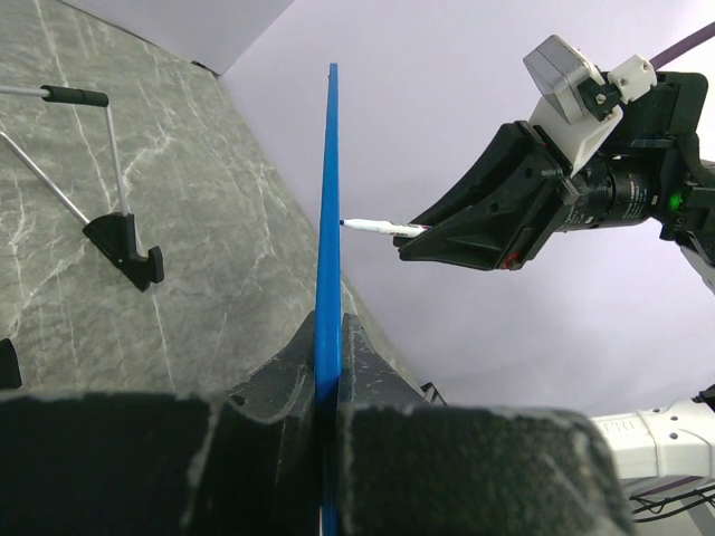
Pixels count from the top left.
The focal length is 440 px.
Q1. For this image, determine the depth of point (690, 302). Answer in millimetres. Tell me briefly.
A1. From the lens, point (690, 302) is about 658 mm away.

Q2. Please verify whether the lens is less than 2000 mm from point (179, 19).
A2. Yes

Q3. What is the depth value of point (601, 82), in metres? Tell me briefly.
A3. Point (601, 82) has a depth from the camera of 0.251 m.

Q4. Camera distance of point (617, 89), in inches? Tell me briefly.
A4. Point (617, 89) sits 9.8 in from the camera.

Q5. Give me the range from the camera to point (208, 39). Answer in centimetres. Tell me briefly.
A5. In camera coordinates, point (208, 39) has a depth of 76.1 cm.

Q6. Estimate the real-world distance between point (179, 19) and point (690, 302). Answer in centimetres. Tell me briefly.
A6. From point (179, 19) to point (690, 302) it is 91.3 cm.

